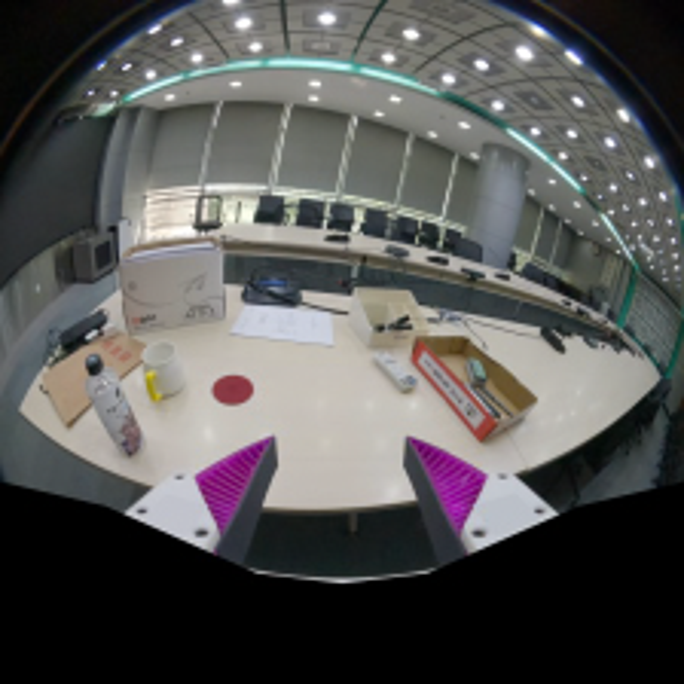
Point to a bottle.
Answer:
[117, 407]

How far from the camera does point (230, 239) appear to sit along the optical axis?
6.097 feet

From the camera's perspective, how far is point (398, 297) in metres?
0.90

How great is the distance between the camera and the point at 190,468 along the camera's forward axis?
343 mm

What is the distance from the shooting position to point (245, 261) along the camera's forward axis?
2692 mm

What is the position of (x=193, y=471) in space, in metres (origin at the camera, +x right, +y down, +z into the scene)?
(-0.242, 0.212, 0.341)

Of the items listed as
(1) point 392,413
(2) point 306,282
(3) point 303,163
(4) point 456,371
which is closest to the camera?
(1) point 392,413

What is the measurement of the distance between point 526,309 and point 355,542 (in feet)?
12.17

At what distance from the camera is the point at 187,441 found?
387 mm

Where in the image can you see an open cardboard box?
(474, 386)

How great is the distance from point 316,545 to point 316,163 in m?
5.69

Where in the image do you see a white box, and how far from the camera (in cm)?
[175,288], 60.8 cm

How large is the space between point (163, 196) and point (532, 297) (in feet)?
20.31

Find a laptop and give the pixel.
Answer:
(276, 291)

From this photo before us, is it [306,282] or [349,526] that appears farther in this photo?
[306,282]

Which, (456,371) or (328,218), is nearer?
(456,371)

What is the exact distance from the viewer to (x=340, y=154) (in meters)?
4.45

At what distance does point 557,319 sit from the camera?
3.61m

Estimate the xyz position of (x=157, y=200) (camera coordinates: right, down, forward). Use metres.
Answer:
(-3.657, -2.759, 3.666)

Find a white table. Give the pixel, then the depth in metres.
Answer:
(322, 413), 0.520 metres

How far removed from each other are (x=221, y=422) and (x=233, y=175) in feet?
17.20

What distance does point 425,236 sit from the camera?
587.2cm
